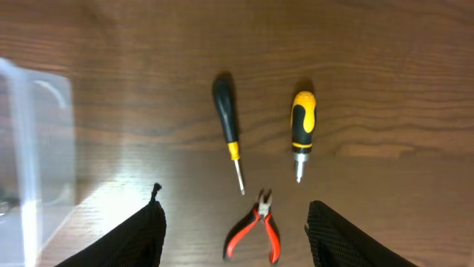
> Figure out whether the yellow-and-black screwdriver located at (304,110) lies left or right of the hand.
right
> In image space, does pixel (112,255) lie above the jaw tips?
no
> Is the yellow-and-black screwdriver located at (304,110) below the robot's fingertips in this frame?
no
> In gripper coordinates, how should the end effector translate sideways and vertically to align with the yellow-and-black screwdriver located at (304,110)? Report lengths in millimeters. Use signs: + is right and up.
[80, -23]
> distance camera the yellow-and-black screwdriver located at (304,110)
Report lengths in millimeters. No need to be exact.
283
